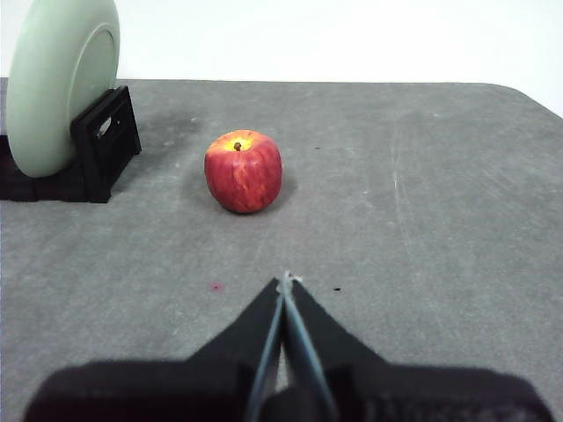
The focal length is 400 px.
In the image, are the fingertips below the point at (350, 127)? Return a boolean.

true

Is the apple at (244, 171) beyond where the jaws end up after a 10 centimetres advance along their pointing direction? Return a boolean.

true

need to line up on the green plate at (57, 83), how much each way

17.9 centimetres left, then 5.2 centimetres up

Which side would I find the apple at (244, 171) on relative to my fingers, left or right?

left

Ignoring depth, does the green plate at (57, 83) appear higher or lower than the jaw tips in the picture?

higher

